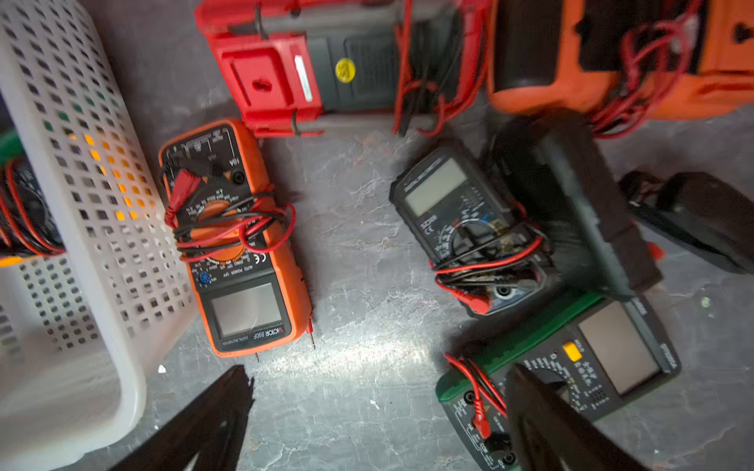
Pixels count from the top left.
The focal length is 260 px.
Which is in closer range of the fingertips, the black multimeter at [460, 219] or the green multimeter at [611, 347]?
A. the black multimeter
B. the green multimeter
A.
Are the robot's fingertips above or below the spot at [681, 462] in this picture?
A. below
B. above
B.
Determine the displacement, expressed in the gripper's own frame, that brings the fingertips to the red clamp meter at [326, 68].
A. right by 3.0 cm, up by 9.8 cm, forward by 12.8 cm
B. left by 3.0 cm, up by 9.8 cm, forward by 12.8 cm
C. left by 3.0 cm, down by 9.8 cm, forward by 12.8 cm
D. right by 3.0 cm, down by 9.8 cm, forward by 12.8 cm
B.
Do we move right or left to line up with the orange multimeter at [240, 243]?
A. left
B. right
A.
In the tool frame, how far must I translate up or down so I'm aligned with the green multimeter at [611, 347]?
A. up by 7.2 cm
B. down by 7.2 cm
B.
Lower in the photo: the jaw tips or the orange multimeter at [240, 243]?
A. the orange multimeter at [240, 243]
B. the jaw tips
B.
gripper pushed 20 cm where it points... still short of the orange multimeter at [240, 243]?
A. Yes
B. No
B.
